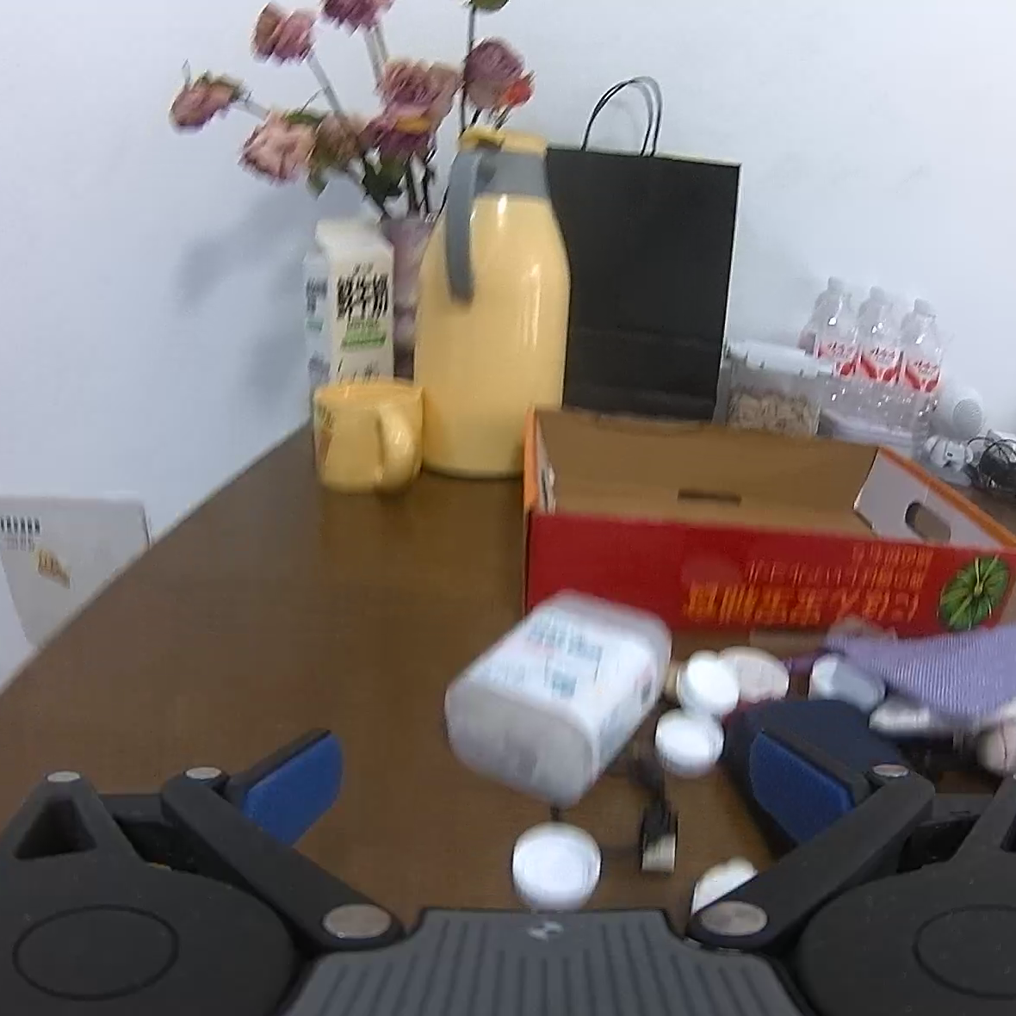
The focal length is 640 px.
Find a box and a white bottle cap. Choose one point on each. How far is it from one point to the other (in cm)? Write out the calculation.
Box: pixel (821, 561), depth: about 33.6 cm
White bottle cap: pixel (688, 740), depth: about 26.8 cm
Offset across the image: about 12.1 cm
Depth offset = 33.6 - 26.8 = 6.8 cm
Distance = sqrt(offset across the image^2 + depth offset^2) = sqrt(12.1^2 + 6.8^2) = 13.9 cm
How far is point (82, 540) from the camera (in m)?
0.91
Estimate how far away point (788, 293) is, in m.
0.71
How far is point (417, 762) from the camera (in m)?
0.26
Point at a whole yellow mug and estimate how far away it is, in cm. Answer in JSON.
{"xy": [368, 425], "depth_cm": 49.6}
